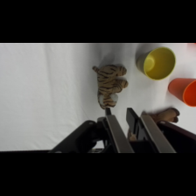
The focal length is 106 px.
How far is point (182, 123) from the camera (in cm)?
42.0
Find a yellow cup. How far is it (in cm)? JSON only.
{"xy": [157, 63], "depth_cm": 32.9}
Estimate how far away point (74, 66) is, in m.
0.343
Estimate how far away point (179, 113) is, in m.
0.374
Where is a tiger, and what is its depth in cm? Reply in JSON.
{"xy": [109, 85], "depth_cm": 30.7}
